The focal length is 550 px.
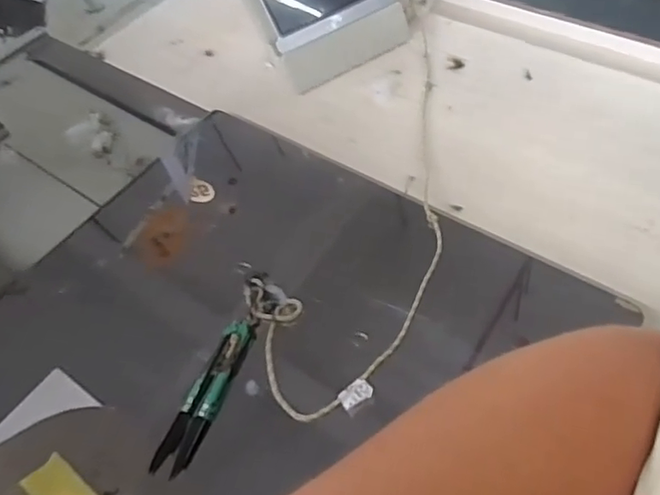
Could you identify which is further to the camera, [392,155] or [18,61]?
[18,61]

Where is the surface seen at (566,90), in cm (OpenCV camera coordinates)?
(24.6, -16.3, 51.9)

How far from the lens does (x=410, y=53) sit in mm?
589

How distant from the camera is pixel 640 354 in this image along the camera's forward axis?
0.834ft

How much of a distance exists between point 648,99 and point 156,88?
1.725 ft

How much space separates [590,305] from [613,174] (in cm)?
14.7

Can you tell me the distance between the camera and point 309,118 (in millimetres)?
568

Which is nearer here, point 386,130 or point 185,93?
point 386,130

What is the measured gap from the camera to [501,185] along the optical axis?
0.482 meters

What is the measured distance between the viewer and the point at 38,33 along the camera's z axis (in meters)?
0.744

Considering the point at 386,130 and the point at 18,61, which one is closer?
the point at 386,130

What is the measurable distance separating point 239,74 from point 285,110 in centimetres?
9.4

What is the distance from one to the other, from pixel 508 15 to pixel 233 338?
455mm

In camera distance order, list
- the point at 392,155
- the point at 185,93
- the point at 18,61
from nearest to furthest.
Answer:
1. the point at 392,155
2. the point at 185,93
3. the point at 18,61

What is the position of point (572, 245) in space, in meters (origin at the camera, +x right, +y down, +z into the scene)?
(0.204, -0.001, 0.435)

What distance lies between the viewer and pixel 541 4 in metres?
2.334

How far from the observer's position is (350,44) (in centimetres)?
57.4

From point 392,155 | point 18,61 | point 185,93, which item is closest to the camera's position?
point 392,155

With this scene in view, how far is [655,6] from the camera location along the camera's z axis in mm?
2144

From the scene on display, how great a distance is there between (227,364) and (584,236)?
29.7cm

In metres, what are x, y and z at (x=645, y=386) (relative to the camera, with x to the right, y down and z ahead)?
(0.148, 0.065, 0.245)

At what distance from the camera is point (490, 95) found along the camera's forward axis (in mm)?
539

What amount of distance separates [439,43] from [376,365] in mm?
374
